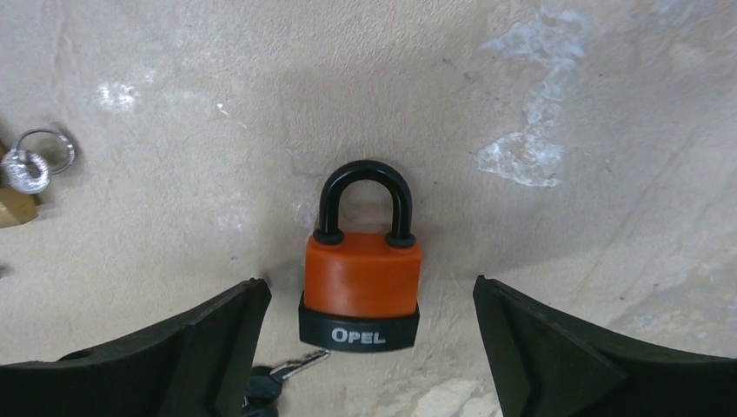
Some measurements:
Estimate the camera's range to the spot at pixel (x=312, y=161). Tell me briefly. Maybe 134 millimeters.
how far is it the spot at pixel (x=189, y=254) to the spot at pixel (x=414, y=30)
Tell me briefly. About 119 millimeters.
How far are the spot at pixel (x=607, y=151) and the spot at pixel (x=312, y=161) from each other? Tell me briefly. About 106 millimeters.
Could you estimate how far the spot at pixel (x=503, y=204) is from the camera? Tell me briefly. Estimated at 143 millimeters.
